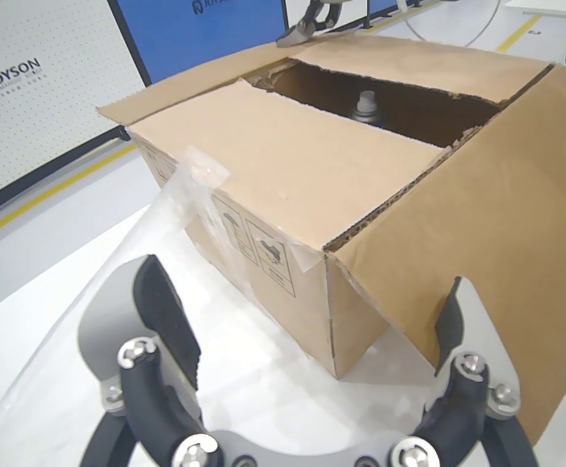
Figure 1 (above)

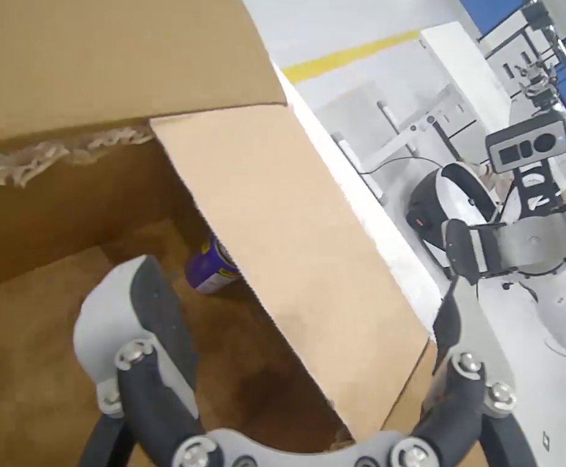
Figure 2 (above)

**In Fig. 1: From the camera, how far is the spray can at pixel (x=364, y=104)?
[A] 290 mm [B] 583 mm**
A

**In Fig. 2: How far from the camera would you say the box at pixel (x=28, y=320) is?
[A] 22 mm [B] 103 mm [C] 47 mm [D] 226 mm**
D

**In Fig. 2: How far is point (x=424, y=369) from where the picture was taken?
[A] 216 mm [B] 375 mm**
A

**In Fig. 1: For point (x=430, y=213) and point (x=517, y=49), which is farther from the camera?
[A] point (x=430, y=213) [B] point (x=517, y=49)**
B

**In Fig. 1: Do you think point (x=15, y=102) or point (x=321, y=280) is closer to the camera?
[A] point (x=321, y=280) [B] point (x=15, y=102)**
A

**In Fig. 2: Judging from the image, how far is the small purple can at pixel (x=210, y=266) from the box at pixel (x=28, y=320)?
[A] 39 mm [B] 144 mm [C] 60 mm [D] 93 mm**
B

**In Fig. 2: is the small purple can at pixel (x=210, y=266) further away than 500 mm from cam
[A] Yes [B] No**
B

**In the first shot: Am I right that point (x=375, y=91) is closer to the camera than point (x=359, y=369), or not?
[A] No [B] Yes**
A

